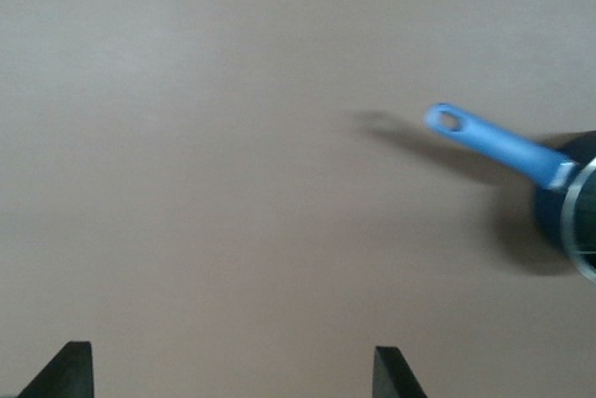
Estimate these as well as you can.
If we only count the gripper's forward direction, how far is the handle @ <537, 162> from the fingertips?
32.1 cm
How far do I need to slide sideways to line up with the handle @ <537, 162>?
Right by 28.6 cm
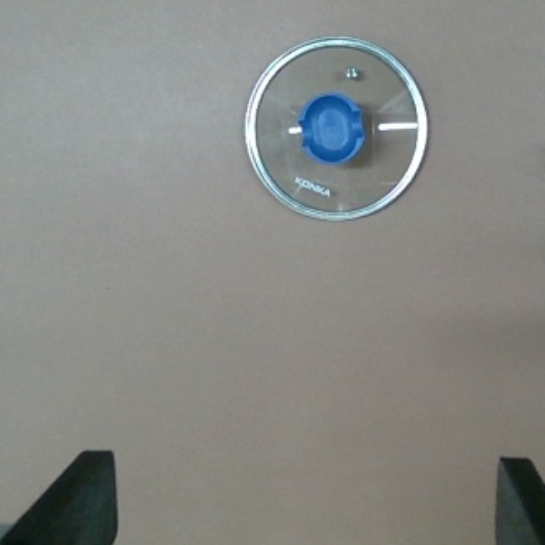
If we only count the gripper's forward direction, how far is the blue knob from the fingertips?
41.3 cm
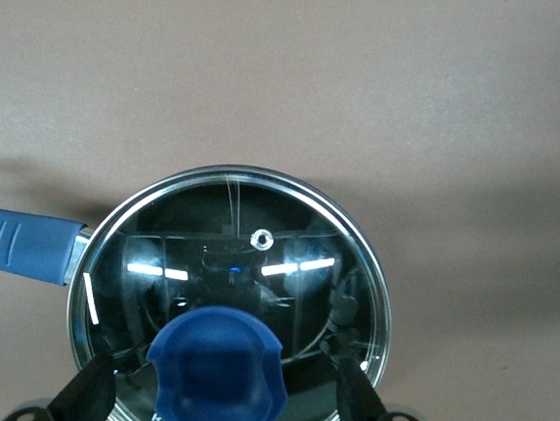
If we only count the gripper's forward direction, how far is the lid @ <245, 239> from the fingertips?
4.5 cm
